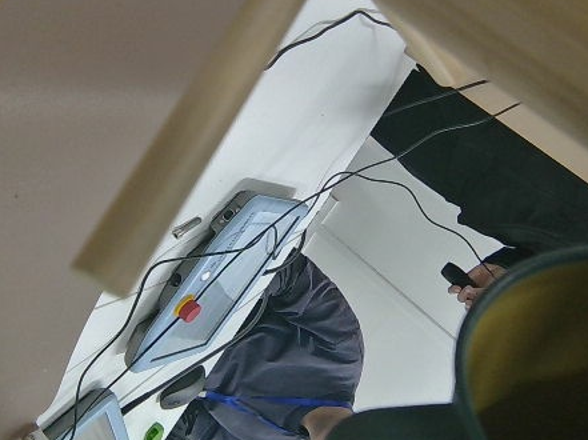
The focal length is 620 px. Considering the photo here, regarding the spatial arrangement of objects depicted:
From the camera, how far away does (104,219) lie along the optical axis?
137 mm

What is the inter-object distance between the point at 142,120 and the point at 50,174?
0.057 m

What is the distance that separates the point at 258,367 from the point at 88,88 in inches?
49.84

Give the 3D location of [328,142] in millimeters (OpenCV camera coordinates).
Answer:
(52, -116, 921)

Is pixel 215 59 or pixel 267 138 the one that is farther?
pixel 267 138

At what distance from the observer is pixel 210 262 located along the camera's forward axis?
0.788 metres

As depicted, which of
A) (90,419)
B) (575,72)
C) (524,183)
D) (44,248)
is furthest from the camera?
(524,183)

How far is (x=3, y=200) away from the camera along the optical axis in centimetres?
29.7

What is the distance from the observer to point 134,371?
829 millimetres

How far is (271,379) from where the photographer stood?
4.934ft

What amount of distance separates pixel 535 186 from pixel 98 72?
40.62 inches

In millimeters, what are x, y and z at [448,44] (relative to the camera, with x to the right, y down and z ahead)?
(36, -41, 144)

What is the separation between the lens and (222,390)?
1541 millimetres

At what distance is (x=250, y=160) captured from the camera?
29.41 inches

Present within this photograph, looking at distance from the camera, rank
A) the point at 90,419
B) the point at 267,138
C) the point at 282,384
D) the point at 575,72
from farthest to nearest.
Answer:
the point at 282,384 → the point at 90,419 → the point at 267,138 → the point at 575,72

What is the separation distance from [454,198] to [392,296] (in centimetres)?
118.1

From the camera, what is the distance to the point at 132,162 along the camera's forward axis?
358 mm

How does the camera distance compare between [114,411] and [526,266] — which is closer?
[526,266]

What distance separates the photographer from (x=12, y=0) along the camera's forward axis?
22.7 cm

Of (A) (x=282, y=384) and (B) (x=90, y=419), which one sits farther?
(A) (x=282, y=384)

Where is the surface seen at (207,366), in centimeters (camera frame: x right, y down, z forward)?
(-17.2, 28.9, 123.8)

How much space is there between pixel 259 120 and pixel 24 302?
0.380m

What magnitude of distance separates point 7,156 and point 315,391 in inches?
52.78
